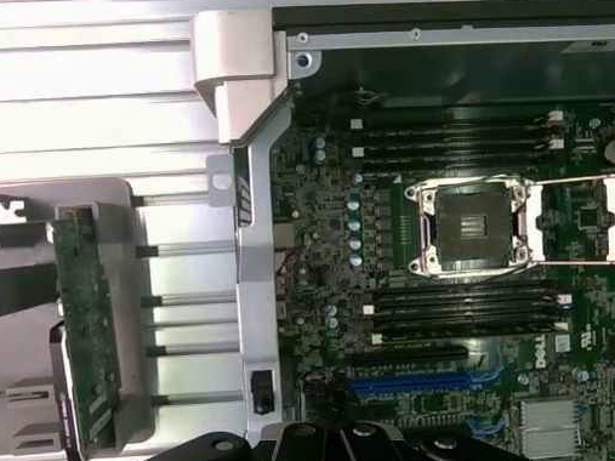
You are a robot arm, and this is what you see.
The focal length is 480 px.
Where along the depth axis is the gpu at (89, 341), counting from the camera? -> Approximately 310 millimetres.
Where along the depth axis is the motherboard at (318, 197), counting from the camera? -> Approximately 358 millimetres.
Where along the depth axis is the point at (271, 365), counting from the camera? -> Approximately 209 millimetres.
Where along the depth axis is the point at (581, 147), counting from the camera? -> Approximately 365 millimetres.
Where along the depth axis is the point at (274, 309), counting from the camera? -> Approximately 208 millimetres.
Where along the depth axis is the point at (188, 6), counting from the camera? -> Approximately 374 millimetres.
